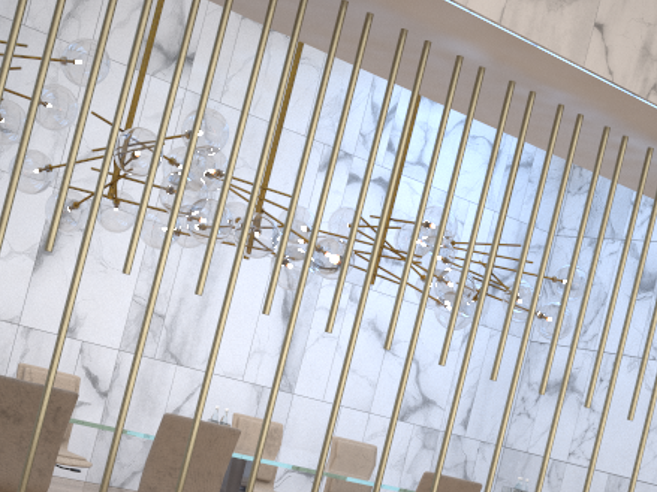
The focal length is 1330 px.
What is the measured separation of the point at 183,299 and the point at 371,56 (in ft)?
26.2

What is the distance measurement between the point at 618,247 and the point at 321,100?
10.9 meters

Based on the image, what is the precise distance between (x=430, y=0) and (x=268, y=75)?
9034 mm

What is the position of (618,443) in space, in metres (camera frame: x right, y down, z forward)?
(3.03, 2.06, 13.67)

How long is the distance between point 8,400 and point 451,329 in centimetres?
293

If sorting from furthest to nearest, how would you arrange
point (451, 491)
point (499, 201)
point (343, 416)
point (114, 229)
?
point (499, 201), point (343, 416), point (114, 229), point (451, 491)

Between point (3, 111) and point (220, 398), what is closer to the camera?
point (3, 111)

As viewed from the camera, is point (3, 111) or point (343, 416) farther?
point (343, 416)

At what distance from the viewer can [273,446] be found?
32.2ft

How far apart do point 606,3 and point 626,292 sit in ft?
33.4

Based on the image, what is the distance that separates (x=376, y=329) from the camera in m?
13.9

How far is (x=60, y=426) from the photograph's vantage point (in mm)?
6704

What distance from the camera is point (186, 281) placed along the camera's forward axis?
12.6 meters

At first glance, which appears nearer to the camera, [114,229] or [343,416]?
[114,229]

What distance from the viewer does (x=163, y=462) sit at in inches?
278

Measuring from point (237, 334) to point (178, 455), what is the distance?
19.2 ft

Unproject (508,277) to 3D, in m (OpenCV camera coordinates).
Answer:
(2.02, 0.36, 14.90)

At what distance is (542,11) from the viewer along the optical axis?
421 cm

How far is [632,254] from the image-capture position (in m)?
14.3

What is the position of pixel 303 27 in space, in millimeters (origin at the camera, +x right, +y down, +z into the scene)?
(-88, -756, 4712)

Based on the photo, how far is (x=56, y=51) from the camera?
11.8 m

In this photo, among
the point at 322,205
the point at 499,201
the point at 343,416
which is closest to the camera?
the point at 322,205

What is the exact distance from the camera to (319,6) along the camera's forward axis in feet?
14.5
